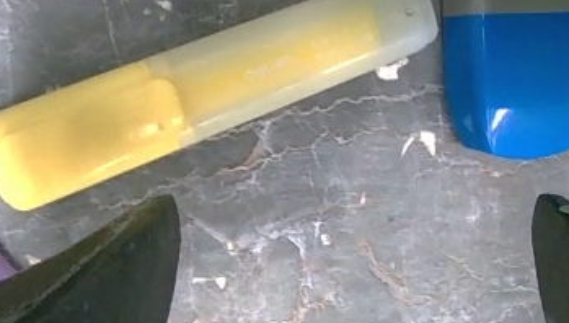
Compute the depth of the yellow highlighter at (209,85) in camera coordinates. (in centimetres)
17.3 cm
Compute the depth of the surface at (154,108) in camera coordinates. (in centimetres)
16.8 cm
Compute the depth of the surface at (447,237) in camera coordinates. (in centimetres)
21.5 cm
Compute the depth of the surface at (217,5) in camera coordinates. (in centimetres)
18.6 cm
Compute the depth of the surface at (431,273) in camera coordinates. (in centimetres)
21.6 cm
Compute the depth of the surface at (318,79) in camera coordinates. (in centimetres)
18.4 cm
